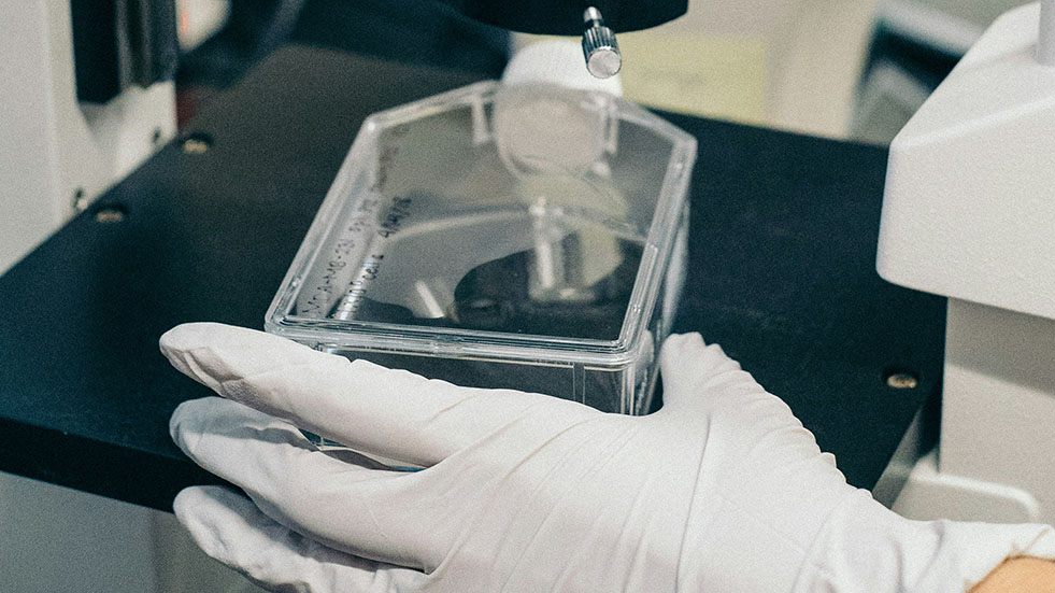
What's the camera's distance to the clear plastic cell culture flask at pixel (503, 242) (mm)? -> Roughly 479 millimeters.
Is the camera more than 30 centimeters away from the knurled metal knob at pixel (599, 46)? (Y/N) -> Y
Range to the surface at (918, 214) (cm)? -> It's roughly 43.2 centimeters from the lens.
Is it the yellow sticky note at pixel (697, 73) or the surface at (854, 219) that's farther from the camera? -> The yellow sticky note at pixel (697, 73) is more distant.
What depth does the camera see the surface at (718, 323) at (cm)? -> Around 49.8 centimeters.
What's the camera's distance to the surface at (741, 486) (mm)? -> Maybe 414 millimeters.
